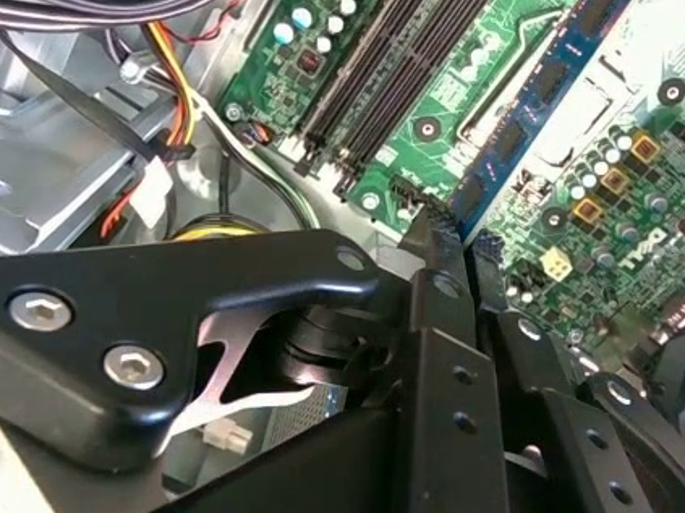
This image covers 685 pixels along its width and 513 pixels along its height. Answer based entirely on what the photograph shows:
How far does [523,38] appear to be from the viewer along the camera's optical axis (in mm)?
259

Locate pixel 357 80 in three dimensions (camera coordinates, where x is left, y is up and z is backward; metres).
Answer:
(-0.007, 0.073, -0.271)

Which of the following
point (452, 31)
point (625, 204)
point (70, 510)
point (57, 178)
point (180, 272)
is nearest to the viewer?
point (70, 510)

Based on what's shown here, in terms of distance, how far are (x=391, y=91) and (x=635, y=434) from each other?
0.200 metres

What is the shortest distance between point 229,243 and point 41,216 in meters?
0.098

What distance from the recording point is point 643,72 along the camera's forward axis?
263 mm

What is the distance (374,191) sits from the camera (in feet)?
0.992

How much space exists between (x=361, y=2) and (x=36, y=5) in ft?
0.376

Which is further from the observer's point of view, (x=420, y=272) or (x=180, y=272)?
(x=420, y=272)

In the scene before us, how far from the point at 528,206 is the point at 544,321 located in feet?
0.222

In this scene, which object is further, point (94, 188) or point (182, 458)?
point (182, 458)

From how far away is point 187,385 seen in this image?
0.075 m

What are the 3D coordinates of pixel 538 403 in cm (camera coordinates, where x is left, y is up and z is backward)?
(-3.0, -2.3, -9.6)

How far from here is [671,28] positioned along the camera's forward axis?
0.254 metres

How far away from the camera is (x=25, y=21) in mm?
201

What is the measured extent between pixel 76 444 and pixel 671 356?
10.11 inches

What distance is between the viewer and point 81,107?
8.51 inches

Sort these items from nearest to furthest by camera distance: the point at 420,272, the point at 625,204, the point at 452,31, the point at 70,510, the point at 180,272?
1. the point at 70,510
2. the point at 180,272
3. the point at 420,272
4. the point at 452,31
5. the point at 625,204

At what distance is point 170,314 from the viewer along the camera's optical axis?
0.275ft

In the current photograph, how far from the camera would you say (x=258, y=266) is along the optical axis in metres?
0.102

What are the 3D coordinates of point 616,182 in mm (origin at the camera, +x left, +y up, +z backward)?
(-122, 33, -279)

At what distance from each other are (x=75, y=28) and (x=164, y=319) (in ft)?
0.525

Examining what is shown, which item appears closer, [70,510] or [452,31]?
[70,510]
